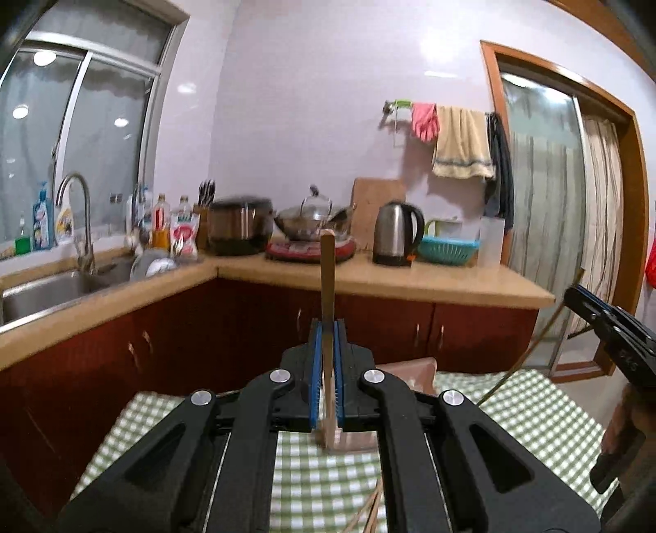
[request] What depth would a depth sensor at the camera report for the point at (197, 159), in cm? Number only.
[reply] 133.0
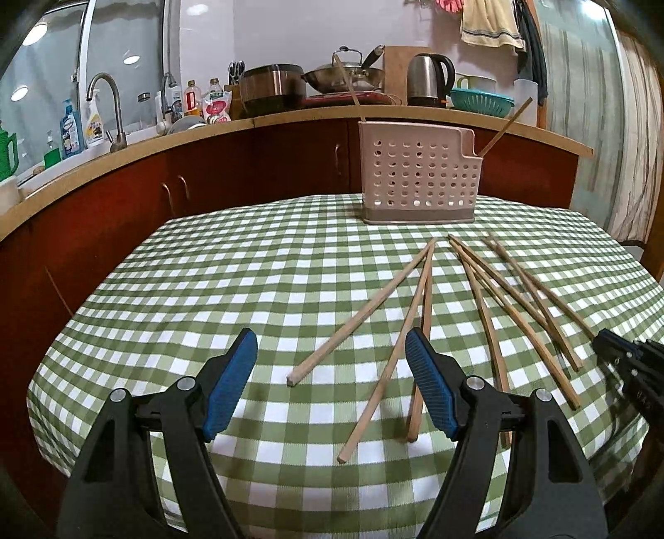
[request] What depth would a depth sensor at the camera report for the point at (160, 104), in cm? Number only.
[reply] 82.9
